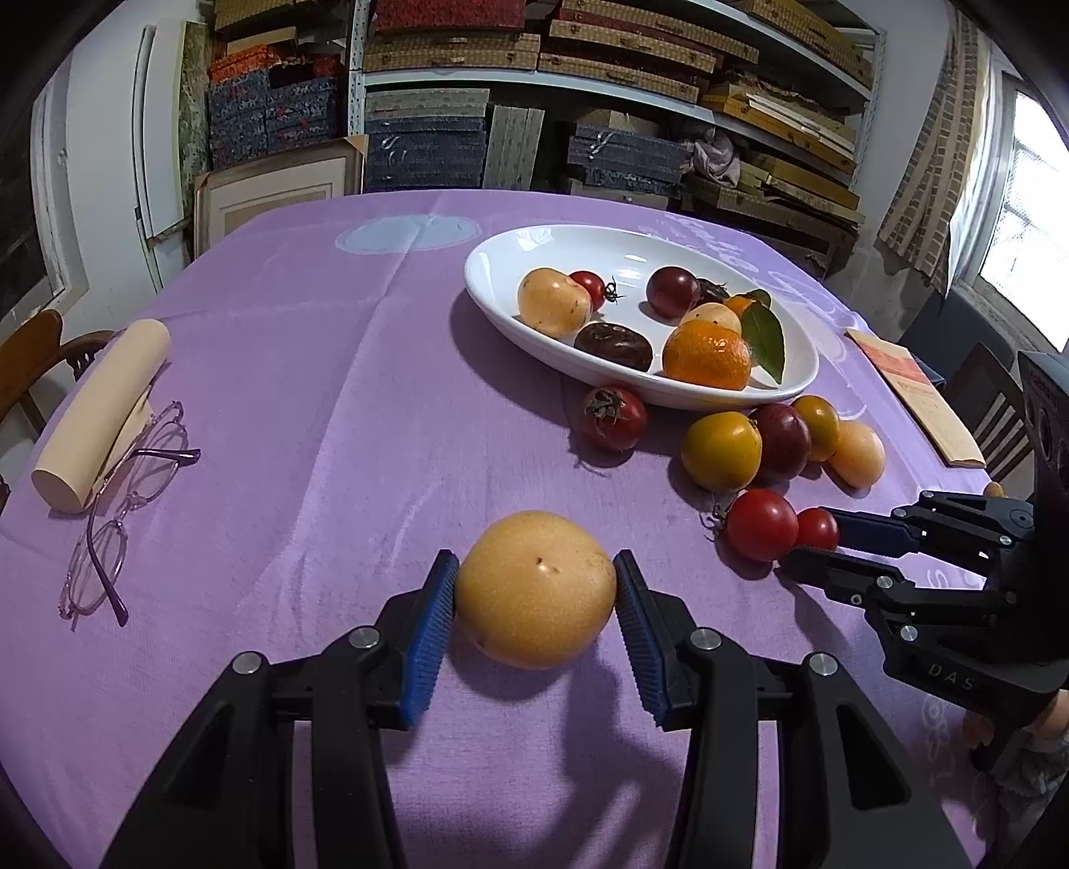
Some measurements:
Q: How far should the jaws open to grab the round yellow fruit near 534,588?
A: around 1.6 in
